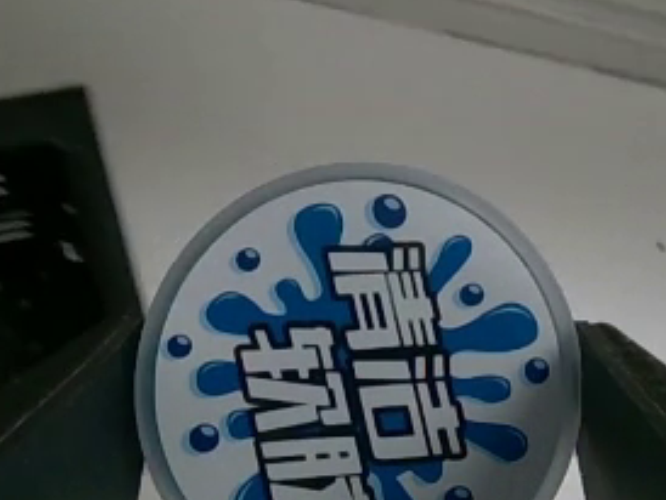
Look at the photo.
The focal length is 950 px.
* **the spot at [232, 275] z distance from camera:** 131 millimeters
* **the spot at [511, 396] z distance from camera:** 127 millimeters
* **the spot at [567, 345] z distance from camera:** 130 millimeters
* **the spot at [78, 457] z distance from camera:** 113 millimeters
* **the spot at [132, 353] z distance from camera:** 136 millimeters
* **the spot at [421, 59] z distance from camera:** 450 millimeters
